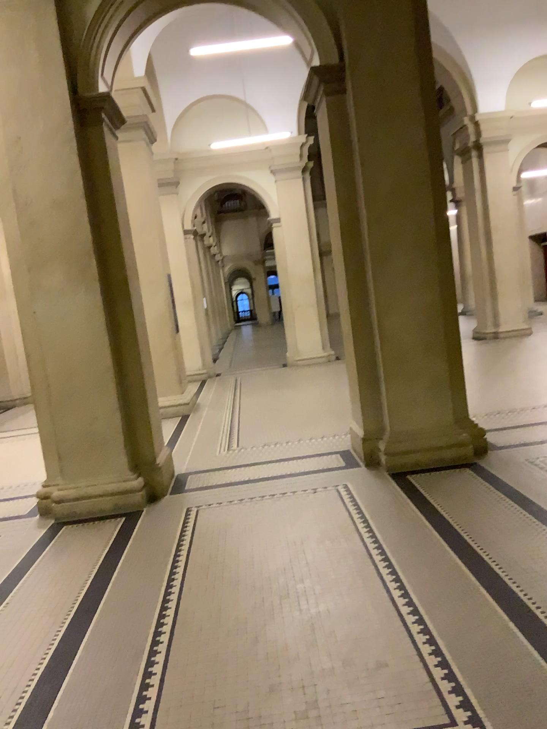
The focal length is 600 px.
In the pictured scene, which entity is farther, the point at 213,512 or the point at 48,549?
the point at 213,512

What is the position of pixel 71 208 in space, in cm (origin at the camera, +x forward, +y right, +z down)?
(459, -152, -113)

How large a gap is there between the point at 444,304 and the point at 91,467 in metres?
3.08

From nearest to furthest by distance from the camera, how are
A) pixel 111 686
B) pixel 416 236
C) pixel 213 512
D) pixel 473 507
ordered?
pixel 111 686 → pixel 473 507 → pixel 213 512 → pixel 416 236

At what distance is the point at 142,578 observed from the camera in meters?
3.45

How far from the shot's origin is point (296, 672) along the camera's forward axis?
7.93ft

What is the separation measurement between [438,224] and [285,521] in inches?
102

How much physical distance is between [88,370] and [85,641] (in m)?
2.32

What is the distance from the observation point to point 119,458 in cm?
480

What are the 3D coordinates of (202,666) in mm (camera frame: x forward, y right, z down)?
(2535, -293, 1300)

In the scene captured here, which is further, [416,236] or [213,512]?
[416,236]

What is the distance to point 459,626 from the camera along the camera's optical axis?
2.54m

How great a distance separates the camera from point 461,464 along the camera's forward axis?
480cm

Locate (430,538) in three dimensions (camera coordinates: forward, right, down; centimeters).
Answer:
(348, 91, 105)

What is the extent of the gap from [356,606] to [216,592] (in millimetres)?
757

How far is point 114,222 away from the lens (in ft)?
15.8

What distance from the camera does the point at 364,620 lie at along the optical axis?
270 cm

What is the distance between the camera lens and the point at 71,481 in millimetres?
4762

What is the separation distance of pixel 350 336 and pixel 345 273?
515mm

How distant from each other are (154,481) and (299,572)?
6.68 feet

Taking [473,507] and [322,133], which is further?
[322,133]

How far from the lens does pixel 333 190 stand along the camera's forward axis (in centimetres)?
477

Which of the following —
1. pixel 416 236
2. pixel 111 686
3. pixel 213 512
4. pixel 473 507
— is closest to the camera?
pixel 111 686
